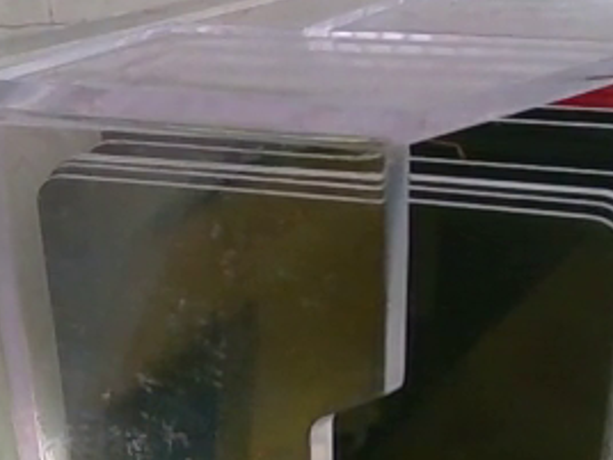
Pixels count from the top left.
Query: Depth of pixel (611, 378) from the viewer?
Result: Measured from the camera, pixel (611, 378) is 0.078 m away.
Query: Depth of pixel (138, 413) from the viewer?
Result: Measured from the camera, pixel (138, 413) is 0.085 m away.
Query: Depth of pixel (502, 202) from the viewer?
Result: Measured from the camera, pixel (502, 202) is 0.076 m away.
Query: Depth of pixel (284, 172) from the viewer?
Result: Measured from the camera, pixel (284, 172) is 0.073 m away.
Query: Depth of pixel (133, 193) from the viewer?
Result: Measured from the camera, pixel (133, 193) is 0.078 m away.
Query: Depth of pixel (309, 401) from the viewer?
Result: Measured from the camera, pixel (309, 401) is 0.078 m away.
